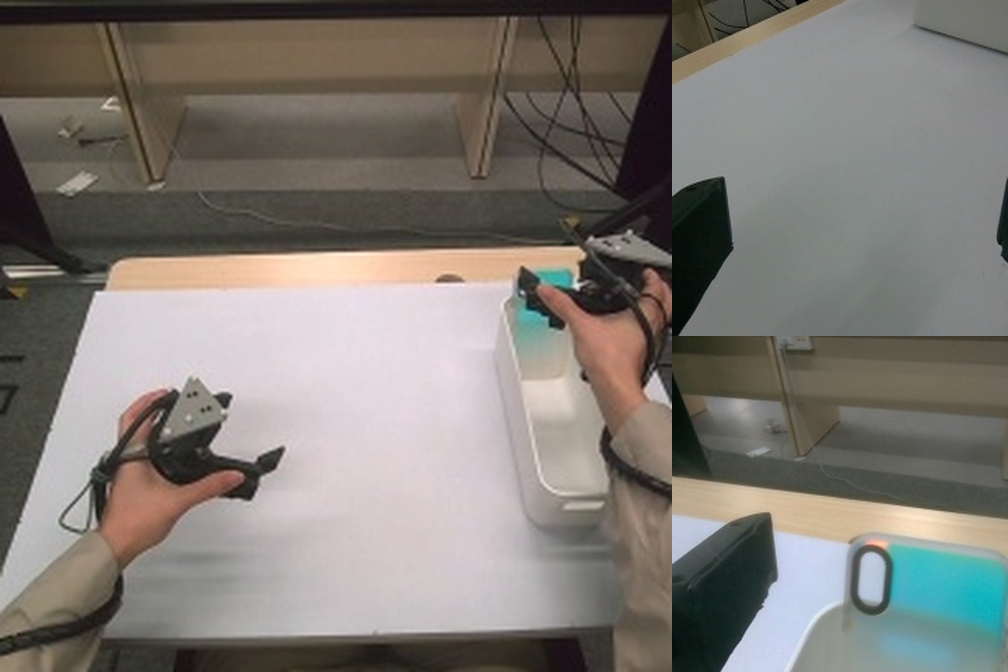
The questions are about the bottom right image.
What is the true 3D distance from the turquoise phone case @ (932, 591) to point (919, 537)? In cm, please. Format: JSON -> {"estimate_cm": 22}
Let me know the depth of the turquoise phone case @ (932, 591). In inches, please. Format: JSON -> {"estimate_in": 5}
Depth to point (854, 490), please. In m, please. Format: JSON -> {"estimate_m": 1.56}
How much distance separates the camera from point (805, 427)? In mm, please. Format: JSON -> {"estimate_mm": 1849}
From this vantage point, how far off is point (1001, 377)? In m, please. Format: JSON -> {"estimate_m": 1.24}
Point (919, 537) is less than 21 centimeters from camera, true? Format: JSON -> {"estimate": false}
